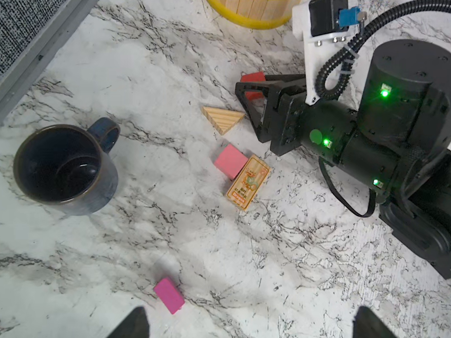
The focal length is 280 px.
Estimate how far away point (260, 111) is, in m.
0.346
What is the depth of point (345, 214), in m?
0.364
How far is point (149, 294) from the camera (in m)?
0.286
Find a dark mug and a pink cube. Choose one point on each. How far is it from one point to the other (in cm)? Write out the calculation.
Dark mug: at (63, 167), depth ≈ 27.7 cm
Pink cube: at (165, 289), depth ≈ 26.6 cm
Offset across the image ≈ 15.2 cm
Depth offset = 27.7 − 26.6 = 1.1 cm
Distance = √(offset across the image² + depth offset²) = √(15.2² + 1.1²) = 15.2 cm
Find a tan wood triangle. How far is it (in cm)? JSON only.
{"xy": [223, 119], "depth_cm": 34.3}
